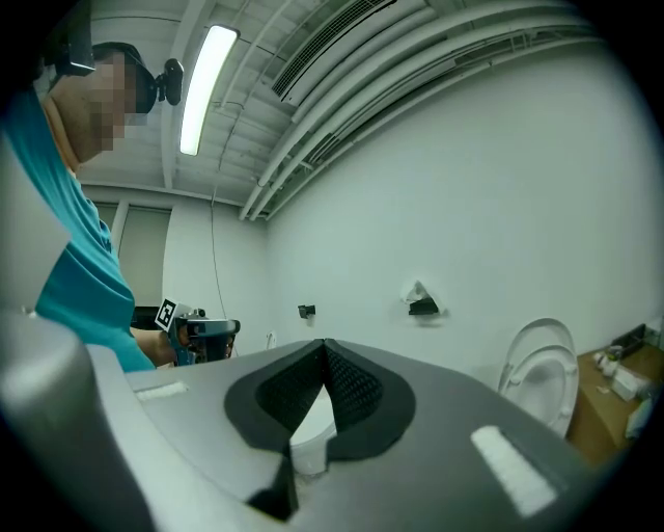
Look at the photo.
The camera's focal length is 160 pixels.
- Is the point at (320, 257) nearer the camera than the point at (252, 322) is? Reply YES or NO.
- YES
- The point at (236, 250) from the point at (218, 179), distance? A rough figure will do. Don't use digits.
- Four feet
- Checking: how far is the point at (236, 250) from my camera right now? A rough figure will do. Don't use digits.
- Seven feet
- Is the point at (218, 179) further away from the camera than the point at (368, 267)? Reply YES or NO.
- YES
